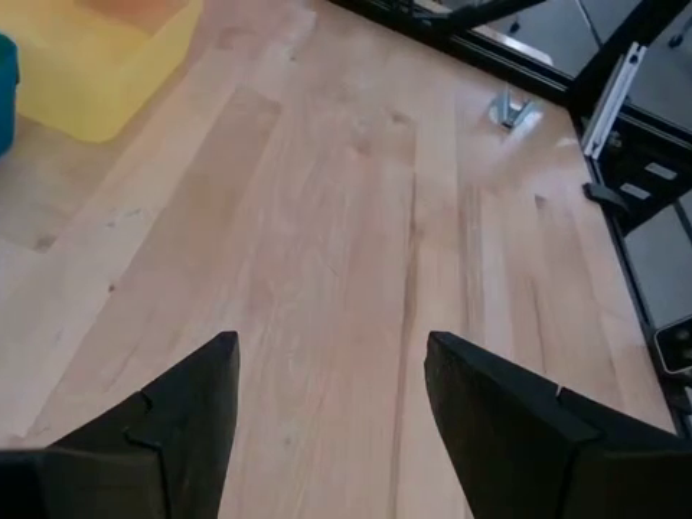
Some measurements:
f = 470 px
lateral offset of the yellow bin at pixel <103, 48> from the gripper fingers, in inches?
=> 6.9 left
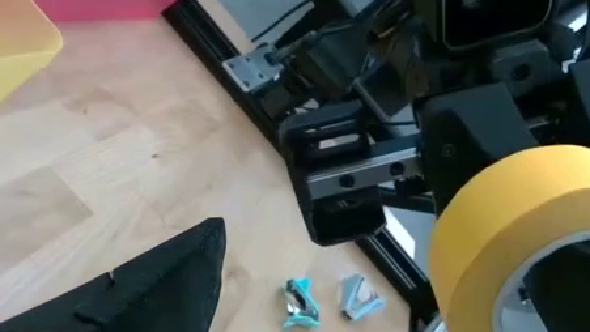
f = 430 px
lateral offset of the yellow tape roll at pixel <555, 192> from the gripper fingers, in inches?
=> 1.3 right
